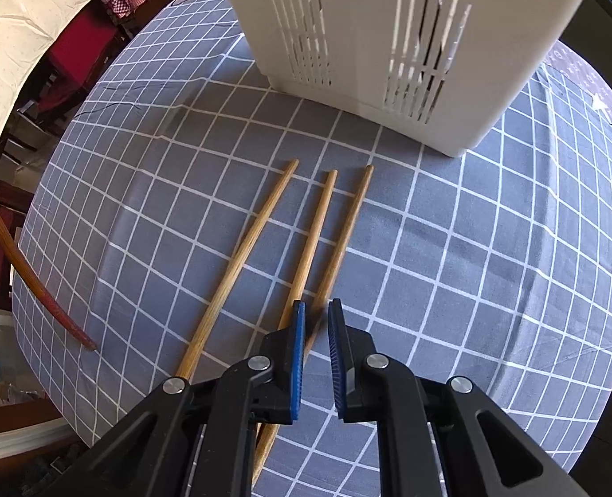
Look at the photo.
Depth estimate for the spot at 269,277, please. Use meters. 0.136 m
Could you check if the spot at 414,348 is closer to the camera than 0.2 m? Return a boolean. True
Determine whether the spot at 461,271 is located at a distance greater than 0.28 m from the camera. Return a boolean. False
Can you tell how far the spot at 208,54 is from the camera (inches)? 6.9 in
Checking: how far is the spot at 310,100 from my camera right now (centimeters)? 15.0 cm
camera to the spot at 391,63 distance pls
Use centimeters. 9.0 cm
